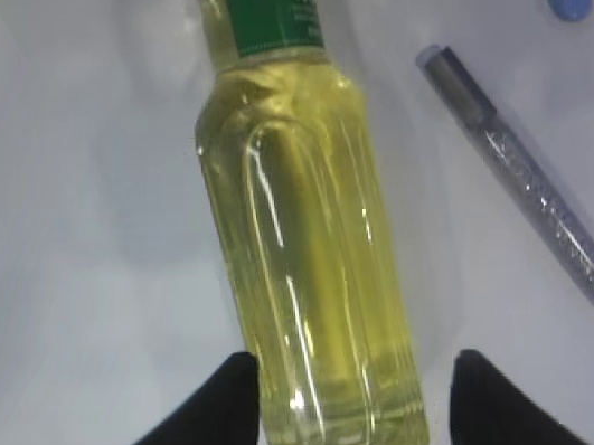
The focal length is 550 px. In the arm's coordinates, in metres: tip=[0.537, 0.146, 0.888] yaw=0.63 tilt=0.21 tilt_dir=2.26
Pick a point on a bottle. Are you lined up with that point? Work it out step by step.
Bottle: pixel (285, 153)
Spot straight below the gripper: (354, 306)
Offset right in the image ≈ -0.022 m
Offset up in the image ≈ 0.051 m
Image right, in the arm's axes = (cos(yaw), sin(yaw)) = (cos(0.63), sin(0.63)) = (0.808, 0.589)
Image up, in the arm's axes = (-sin(yaw), cos(yaw)) = (-0.589, 0.808)
Move = offset right × image right + offset up × image up = -0.022 × (0.808, 0.589) + 0.051 × (-0.589, 0.808) = (-0.048, 0.028) m
New position = tip + move = (0.537, 0.146) + (-0.048, 0.028) = (0.489, 0.174) m
Distance to move = √((-0.048)² + 0.028²) = 0.056 m
Lined up (within 0.02 m)? 0.056 ≥ 0.02, so no
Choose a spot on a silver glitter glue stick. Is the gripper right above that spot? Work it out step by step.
Silver glitter glue stick: pixel (492, 136)
Spot straight below the gripper: (354, 306)
Offset right in the image ≈ 0.055 m
Offset up in the image ≈ 0.058 m
Image right, in the arm's axes = (cos(yaw), sin(yaw)) = (cos(0.63), sin(0.63)) = (0.808, 0.589)
Image up, in the arm's axes = (-sin(yaw), cos(yaw)) = (-0.589, 0.808)
Move = offset right × image right + offset up × image up = 0.055 × (0.808, 0.589) + 0.058 × (-0.589, 0.808) = (0.010, 0.079) m
New position = tip + move = (0.537, 0.146) + (0.010, 0.079) = (0.547, 0.225) m
Distance to move = √(0.010² + 0.079²) = 0.080 m
Lined up (within 0.02 m)? 0.080 ≥ 0.02, so no
